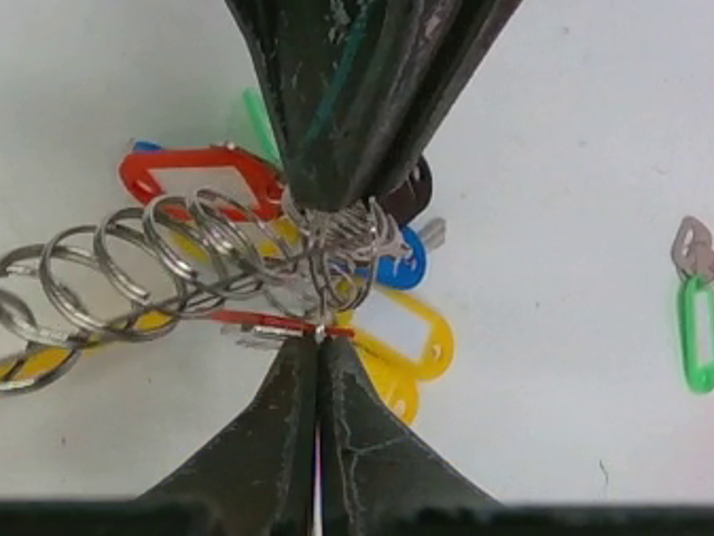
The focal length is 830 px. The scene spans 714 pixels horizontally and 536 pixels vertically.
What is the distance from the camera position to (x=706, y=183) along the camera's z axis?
352mm

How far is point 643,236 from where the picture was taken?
0.330m

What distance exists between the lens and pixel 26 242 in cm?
20.8

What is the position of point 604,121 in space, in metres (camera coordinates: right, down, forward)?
(0.096, -0.057, 0.321)

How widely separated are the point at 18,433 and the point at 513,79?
7.93 inches

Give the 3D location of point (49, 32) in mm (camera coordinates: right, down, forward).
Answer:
(-81, -62, 213)

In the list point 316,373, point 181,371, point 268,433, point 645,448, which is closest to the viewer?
point 268,433

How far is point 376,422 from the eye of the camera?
102mm

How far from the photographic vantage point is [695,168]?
1.146 ft

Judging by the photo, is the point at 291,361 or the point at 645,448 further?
the point at 645,448

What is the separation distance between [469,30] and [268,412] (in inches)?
2.24

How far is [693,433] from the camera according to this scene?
0.341 m

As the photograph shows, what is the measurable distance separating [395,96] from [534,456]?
211 millimetres

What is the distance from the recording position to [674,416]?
0.335 m

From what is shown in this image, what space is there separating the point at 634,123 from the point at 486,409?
133 millimetres

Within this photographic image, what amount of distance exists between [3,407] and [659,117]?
0.269 meters

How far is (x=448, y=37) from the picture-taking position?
0.113 metres

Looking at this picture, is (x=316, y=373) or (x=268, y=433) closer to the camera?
(x=268, y=433)

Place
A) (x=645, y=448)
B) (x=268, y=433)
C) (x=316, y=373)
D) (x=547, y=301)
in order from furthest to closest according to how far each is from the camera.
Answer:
(x=645, y=448)
(x=547, y=301)
(x=316, y=373)
(x=268, y=433)

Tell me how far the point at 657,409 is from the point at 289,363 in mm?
245

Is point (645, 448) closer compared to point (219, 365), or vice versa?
point (219, 365)

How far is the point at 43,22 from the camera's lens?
21.3 centimetres

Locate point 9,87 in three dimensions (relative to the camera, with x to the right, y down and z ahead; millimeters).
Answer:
(-89, -46, 208)
